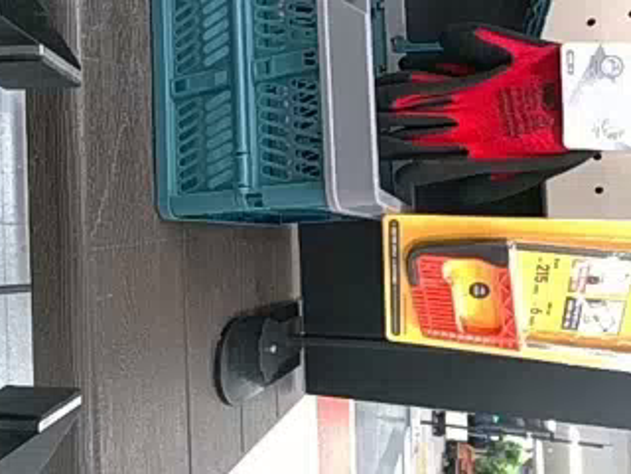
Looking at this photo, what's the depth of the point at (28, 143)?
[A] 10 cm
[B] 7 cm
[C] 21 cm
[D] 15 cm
[C]
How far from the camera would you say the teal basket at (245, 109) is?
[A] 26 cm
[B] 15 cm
[A]
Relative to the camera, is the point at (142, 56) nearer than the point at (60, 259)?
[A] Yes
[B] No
[B]
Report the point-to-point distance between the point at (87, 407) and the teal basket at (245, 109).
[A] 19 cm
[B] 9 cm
[A]
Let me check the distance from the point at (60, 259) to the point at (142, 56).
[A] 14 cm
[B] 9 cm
[A]
